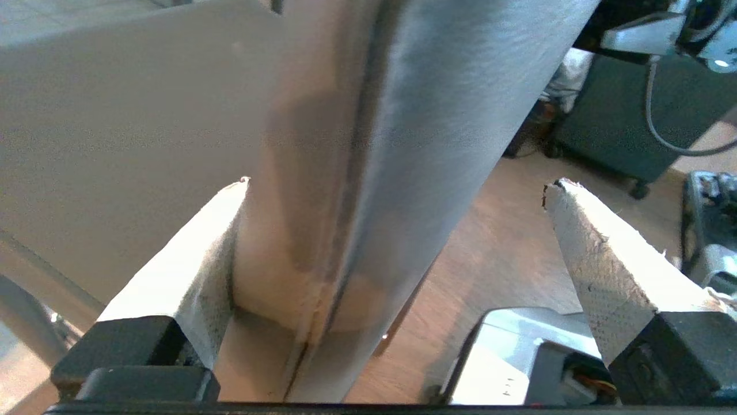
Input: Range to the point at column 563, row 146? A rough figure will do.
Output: 57 in
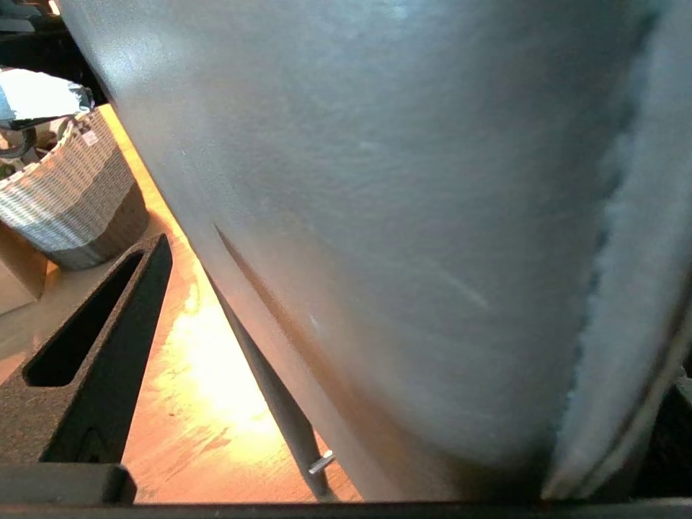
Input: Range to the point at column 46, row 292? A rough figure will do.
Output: 52 in
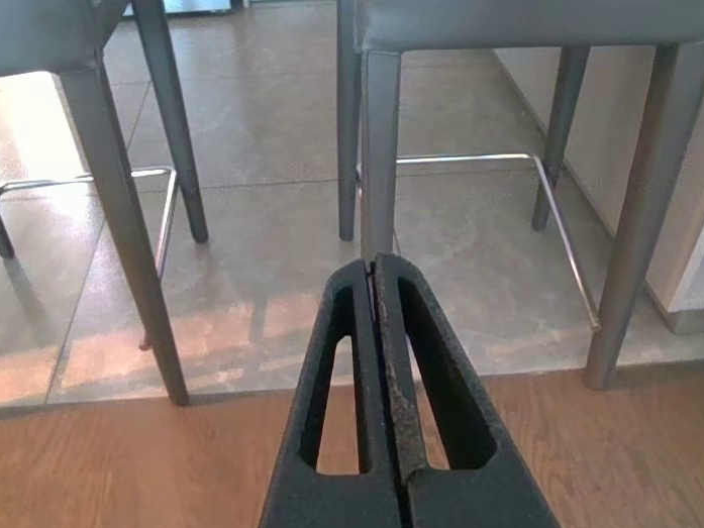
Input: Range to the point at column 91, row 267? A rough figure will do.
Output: 48 in
